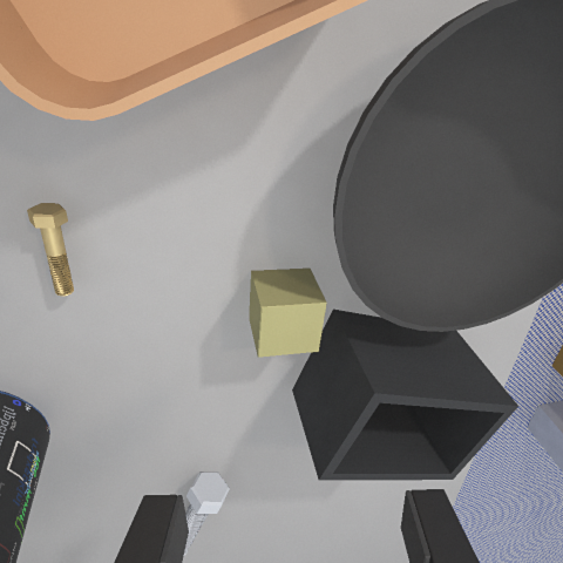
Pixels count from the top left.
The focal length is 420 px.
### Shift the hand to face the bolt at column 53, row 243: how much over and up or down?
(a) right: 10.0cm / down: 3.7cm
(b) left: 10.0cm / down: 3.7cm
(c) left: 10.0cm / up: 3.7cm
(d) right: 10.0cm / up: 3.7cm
c

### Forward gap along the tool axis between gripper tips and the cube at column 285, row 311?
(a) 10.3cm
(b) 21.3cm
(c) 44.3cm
a

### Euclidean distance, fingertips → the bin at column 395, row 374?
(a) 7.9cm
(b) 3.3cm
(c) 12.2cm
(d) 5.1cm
c

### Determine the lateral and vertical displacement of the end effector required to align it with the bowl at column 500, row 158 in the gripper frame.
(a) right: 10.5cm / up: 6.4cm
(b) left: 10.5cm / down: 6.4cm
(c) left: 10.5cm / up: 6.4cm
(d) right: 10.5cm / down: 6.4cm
a

